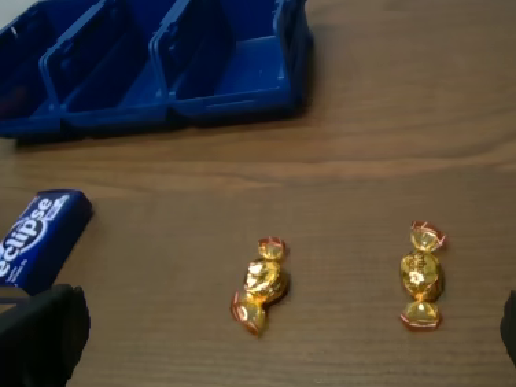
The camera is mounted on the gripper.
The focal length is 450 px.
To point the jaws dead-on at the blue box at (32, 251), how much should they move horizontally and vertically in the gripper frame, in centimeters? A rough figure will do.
The in-plane displacement from the gripper axis to the blue box at (32, 251) amounts to 17 centimeters left and 11 centimeters down.
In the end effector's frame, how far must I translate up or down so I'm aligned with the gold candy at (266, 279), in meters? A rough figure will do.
For the arm to point straight at the gold candy at (266, 279), its up/down shift in the gripper frame is 0.10 meters down.
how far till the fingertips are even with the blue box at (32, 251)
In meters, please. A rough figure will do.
Around 0.14 meters forward.
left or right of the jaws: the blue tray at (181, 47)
Left, I think.
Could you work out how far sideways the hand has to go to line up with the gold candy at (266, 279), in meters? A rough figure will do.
That's 0.02 meters left.
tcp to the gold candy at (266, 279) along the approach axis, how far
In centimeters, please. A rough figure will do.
11 centimeters more.
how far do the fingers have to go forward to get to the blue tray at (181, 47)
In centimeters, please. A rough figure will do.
Looks like 29 centimeters.
